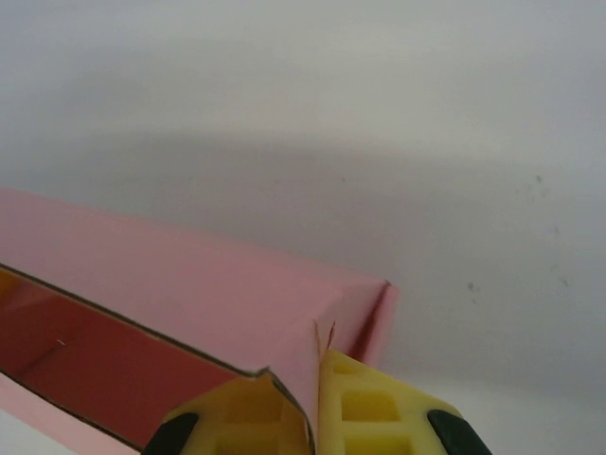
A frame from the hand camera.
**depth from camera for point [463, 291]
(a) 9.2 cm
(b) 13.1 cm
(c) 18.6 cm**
(c) 18.6 cm

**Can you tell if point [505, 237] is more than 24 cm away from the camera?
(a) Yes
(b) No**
(b) No

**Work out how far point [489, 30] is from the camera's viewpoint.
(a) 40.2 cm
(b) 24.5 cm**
(b) 24.5 cm

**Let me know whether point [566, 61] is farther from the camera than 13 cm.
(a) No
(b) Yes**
(b) Yes

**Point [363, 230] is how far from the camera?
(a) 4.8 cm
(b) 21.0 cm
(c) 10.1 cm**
(b) 21.0 cm

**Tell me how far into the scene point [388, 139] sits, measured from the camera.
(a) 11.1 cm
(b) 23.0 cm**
(b) 23.0 cm

